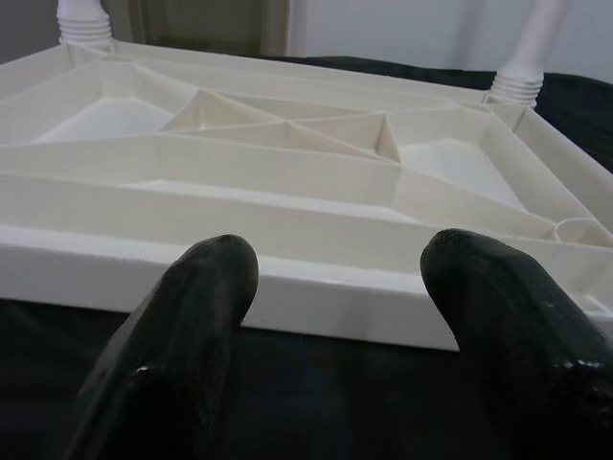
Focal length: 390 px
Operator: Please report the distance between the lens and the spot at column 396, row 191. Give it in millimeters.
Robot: 233
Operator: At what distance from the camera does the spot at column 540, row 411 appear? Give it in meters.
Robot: 0.058
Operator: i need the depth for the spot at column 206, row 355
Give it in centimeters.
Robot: 6.7
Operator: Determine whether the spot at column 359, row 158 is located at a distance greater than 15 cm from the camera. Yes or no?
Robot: Yes.
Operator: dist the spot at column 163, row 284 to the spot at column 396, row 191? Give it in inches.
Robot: 7.3
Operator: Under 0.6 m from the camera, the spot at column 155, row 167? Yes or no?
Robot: Yes.
